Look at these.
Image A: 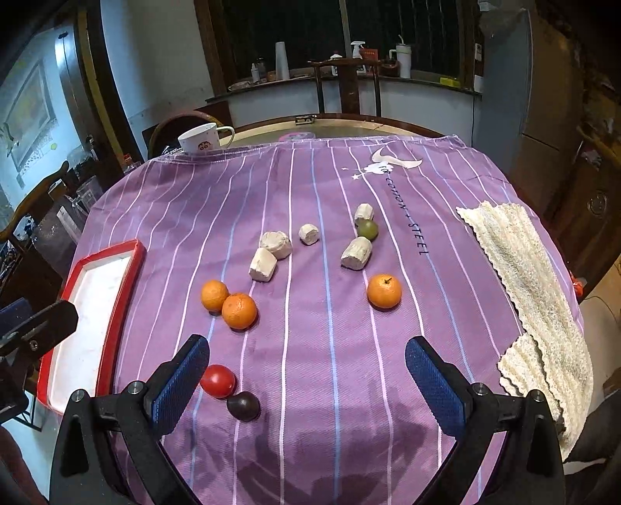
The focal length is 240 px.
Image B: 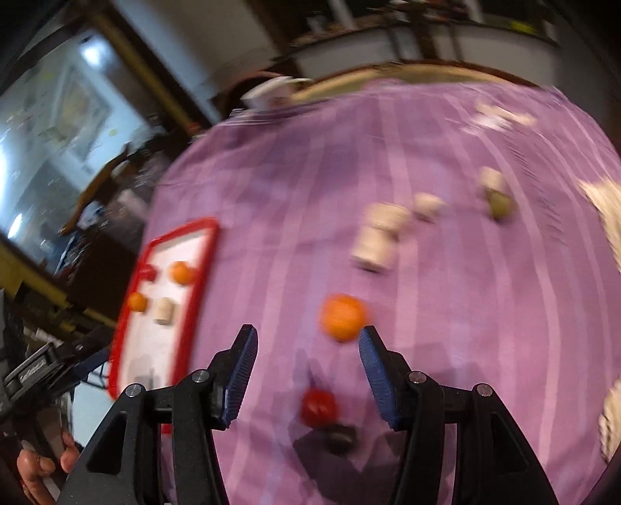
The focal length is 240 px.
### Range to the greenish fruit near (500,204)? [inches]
Depth: 6.2 inches.

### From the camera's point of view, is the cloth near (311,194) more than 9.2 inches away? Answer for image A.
yes

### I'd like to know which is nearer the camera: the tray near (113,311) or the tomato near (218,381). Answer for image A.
The tomato, by the look of it.

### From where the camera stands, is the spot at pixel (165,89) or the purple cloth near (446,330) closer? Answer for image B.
The purple cloth near (446,330), I think.

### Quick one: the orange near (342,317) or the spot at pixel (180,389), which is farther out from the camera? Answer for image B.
I think the orange near (342,317).

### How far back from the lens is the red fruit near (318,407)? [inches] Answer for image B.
I'd say 5.7 inches.

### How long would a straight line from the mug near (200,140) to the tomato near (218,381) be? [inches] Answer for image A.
The distance is about 20.0 inches.

